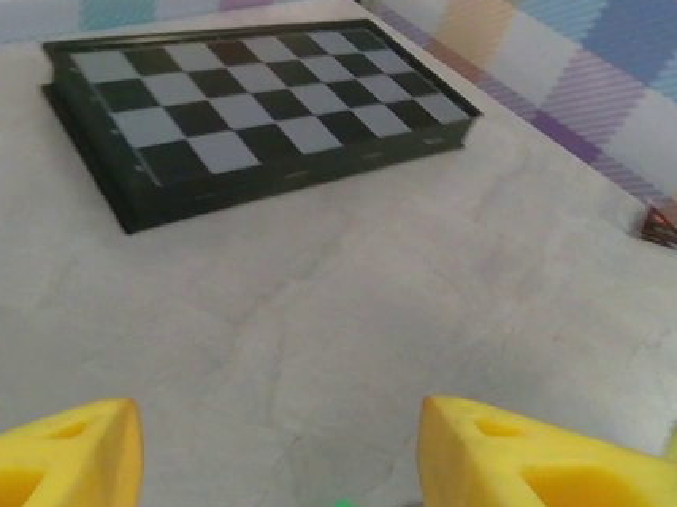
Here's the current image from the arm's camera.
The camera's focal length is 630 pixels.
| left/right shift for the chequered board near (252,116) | 17 millimeters to the left. |
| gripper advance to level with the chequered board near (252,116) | 402 millimeters. |
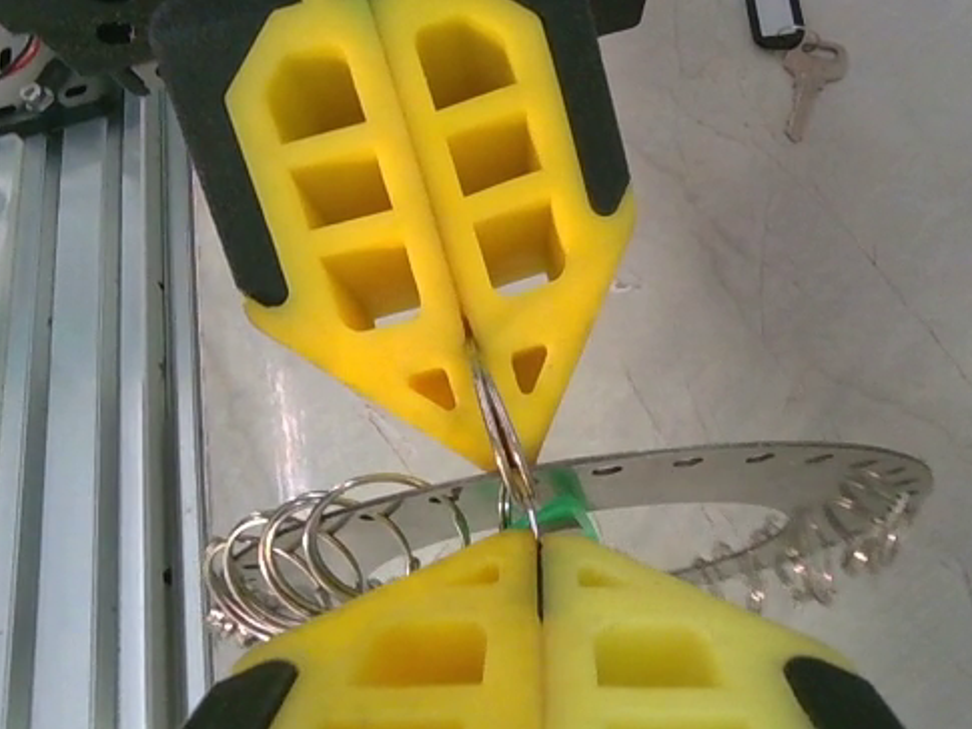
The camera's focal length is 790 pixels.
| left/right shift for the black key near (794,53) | 110 millimeters to the right. |
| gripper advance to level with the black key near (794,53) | 274 millimeters. |
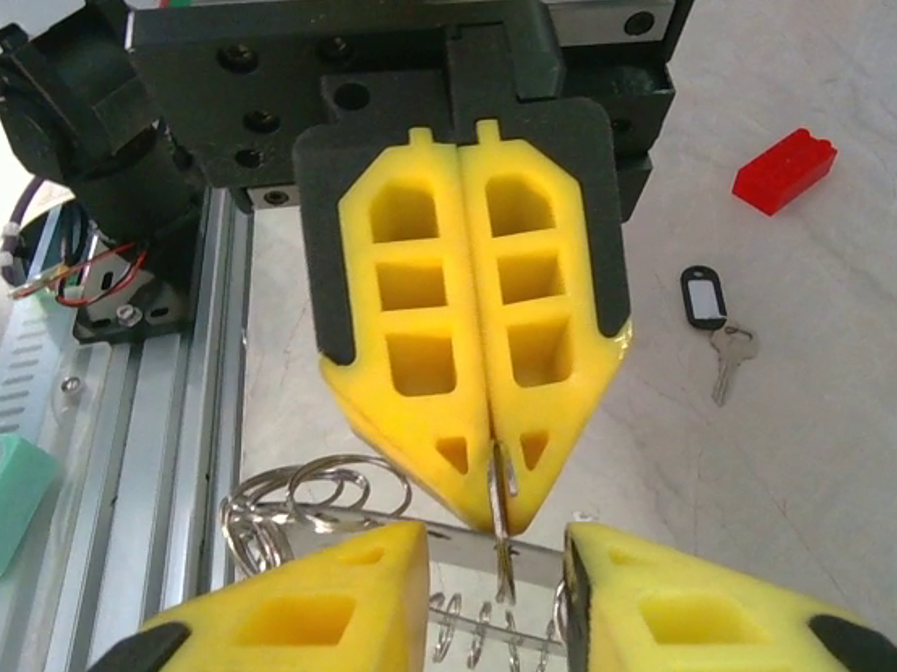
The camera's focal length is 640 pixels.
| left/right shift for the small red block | 187 millimeters to the right. |
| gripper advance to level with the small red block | 335 millimeters. |
